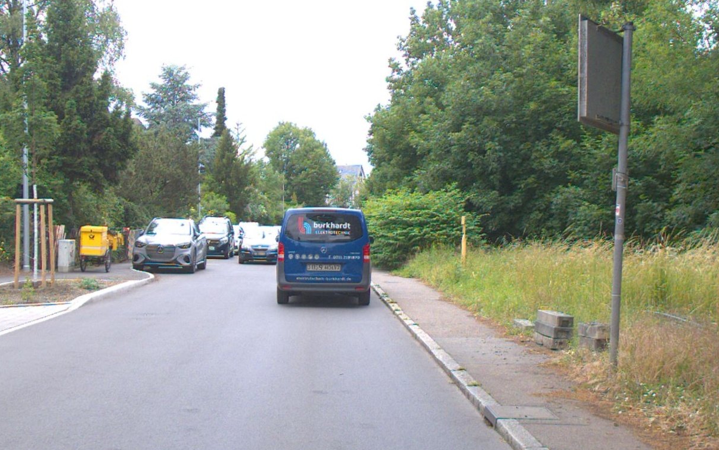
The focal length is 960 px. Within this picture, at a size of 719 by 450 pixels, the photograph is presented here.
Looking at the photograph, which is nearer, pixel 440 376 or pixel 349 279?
pixel 440 376

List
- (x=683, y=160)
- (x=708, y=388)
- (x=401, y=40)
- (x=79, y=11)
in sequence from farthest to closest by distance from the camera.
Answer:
1. (x=401, y=40)
2. (x=79, y=11)
3. (x=683, y=160)
4. (x=708, y=388)

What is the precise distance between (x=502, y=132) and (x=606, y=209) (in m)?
6.56

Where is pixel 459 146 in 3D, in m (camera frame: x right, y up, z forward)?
(3.66, 2.73, 35.26)

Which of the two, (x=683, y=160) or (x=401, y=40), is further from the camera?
(x=401, y=40)

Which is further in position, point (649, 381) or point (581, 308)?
point (581, 308)

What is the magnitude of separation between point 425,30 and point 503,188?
3199cm

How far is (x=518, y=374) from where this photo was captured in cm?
976

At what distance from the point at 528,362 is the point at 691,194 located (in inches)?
666

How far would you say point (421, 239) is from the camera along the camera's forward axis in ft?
103

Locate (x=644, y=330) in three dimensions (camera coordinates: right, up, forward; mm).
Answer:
(2668, -937, 9133)

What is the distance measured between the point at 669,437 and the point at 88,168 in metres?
25.0

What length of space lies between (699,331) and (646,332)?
56 cm

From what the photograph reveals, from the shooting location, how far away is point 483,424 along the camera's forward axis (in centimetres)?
768

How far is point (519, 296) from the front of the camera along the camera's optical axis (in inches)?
628

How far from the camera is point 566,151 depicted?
32413 mm

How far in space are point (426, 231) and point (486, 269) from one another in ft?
30.5

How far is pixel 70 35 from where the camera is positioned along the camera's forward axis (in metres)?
30.0

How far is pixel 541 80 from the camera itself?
3627cm

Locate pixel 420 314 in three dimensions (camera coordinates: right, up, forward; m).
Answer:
(1.05, -1.47, 16.72)

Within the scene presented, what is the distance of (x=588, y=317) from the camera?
1273 cm

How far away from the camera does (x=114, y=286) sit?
2230 centimetres

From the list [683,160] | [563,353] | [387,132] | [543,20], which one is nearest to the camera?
[563,353]
